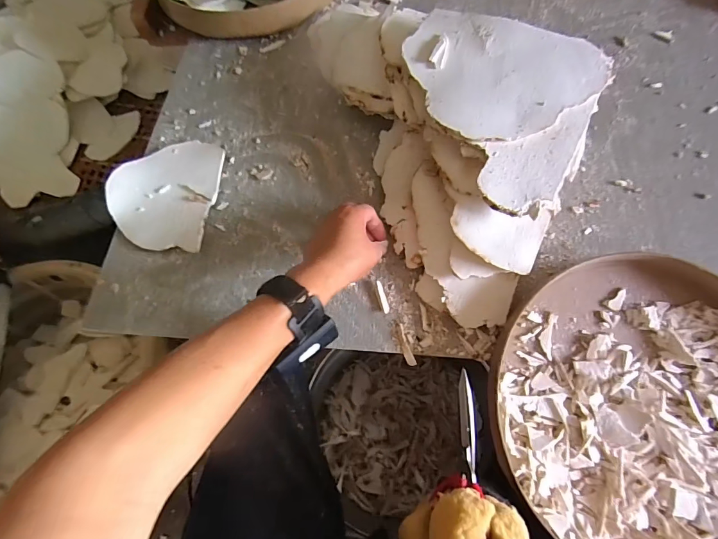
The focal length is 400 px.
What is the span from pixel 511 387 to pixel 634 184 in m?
0.307

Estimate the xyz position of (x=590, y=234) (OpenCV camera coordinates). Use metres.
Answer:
(0.280, -0.042, 0.467)

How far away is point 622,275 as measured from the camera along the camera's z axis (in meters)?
0.430

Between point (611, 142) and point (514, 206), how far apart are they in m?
0.233

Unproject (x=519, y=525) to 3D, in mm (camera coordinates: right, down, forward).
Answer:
(129, 205, 317)

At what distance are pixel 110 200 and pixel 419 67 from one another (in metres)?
0.399

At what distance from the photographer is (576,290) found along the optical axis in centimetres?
42.6

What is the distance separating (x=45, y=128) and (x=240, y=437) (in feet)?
2.575

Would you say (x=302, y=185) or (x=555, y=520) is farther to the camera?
(x=302, y=185)

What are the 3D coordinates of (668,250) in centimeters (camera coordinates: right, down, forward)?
(36.7, -2.2, 45.4)

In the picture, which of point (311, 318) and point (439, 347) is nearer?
point (311, 318)

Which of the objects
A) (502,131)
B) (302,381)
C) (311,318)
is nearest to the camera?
(311,318)

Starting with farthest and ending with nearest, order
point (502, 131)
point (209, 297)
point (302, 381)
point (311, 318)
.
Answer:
point (302, 381) → point (209, 297) → point (502, 131) → point (311, 318)

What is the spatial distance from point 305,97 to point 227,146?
129mm

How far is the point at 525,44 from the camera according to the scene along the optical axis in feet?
1.423

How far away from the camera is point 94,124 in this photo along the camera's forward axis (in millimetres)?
885

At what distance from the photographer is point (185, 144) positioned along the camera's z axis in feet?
1.751

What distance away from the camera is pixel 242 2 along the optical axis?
62.6cm

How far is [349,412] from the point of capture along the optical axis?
70.2 centimetres

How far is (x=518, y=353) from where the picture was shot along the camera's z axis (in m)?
0.417

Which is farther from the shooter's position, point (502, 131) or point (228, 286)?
point (228, 286)

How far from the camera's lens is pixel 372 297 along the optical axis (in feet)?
1.483

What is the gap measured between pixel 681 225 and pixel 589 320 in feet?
0.601
